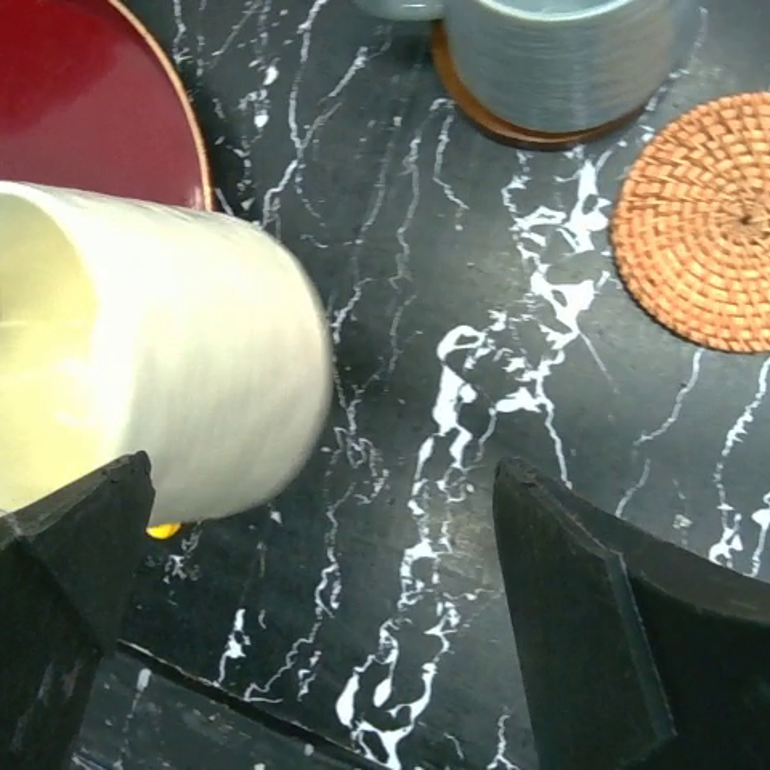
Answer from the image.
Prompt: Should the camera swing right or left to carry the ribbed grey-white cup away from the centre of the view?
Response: left

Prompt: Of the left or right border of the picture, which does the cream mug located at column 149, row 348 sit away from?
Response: right

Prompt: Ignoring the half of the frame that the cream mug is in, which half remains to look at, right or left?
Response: right

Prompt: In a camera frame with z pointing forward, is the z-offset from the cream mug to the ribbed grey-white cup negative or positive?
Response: positive

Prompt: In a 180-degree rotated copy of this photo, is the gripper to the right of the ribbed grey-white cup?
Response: yes

